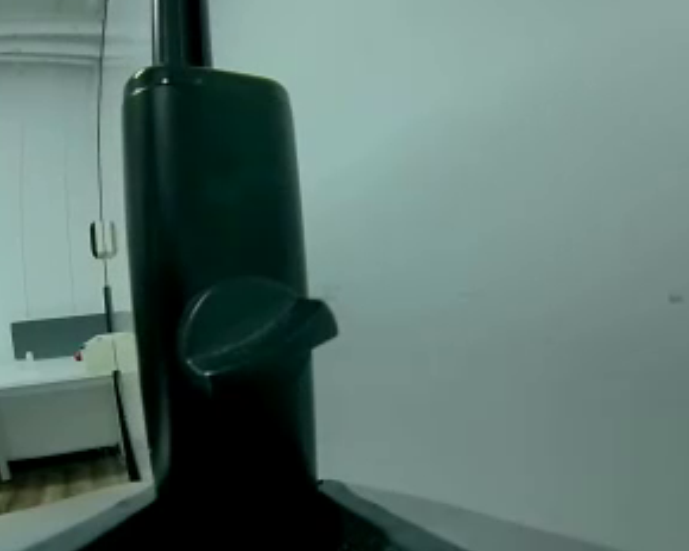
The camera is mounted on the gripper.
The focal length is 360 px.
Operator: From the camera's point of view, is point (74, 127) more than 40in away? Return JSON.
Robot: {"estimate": true}
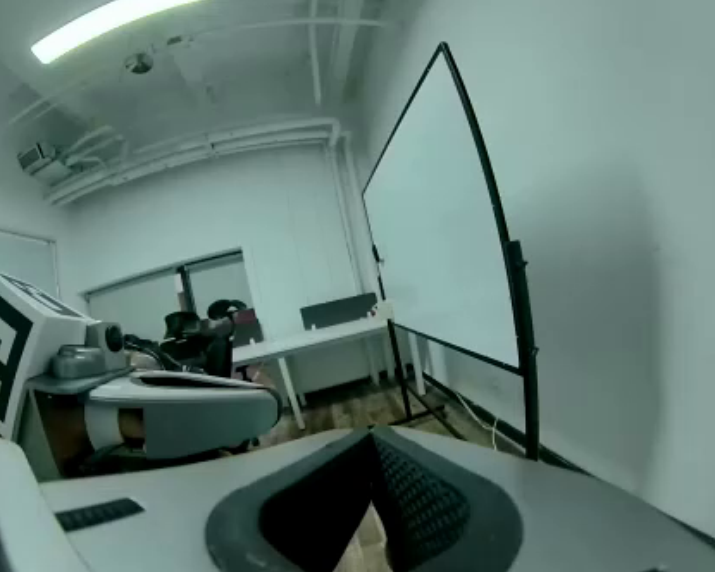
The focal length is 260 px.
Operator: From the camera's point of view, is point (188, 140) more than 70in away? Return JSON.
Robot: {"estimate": true}
